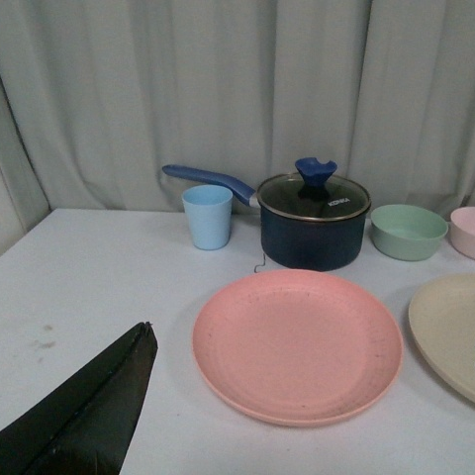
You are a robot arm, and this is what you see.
Robot, how far forward along the gripper's axis is the pink plate seen at <297, 346> from your fingertips? -> About 0.250 m.
In the image, to point at the pink plate seen at <297, 346>, up or down for the end effector? -> Down.
